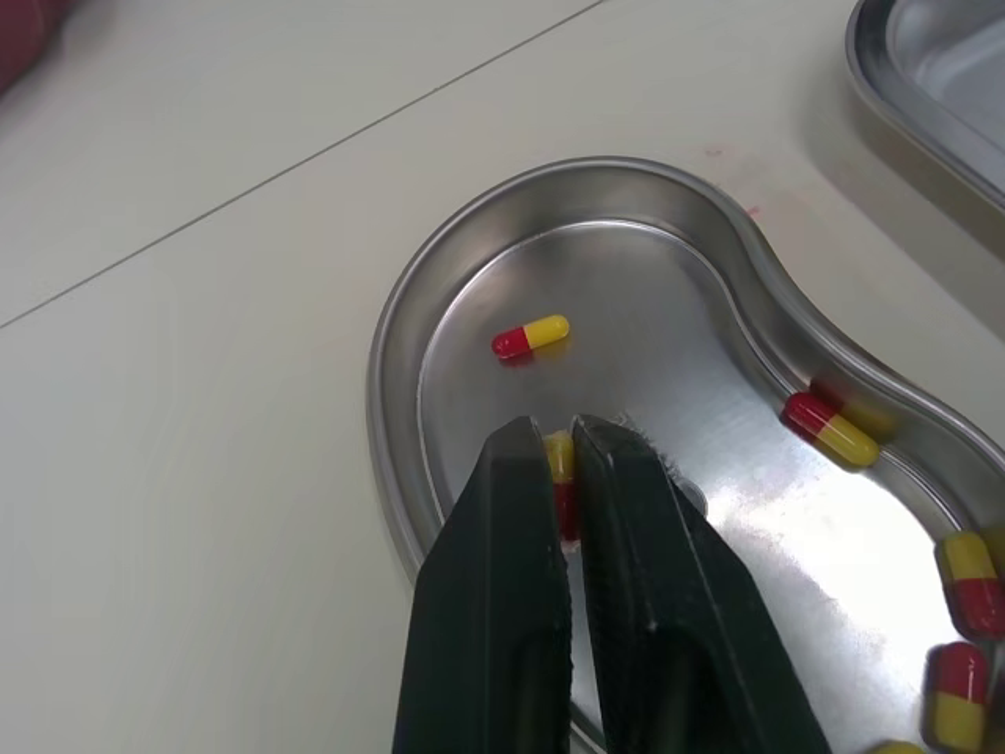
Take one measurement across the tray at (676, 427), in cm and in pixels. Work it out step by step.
Physical size: about 14.5 cm
Endpoints: (387, 304), (937, 538)
Apparent size = sqrt((937 - 387)^2 + (538 - 304)^2) = 598 px
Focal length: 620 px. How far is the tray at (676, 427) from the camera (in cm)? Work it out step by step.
Depth = focal length * physical size / apparent size = 620 * 14.5 / 598 = 15.0 cm
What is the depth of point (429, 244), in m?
0.182
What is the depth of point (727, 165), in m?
0.196
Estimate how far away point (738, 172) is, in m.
0.194
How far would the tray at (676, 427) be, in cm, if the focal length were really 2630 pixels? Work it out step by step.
Depth = focal length * physical size / apparent size = 2630 * 14.5 / 598 = 63.8 cm
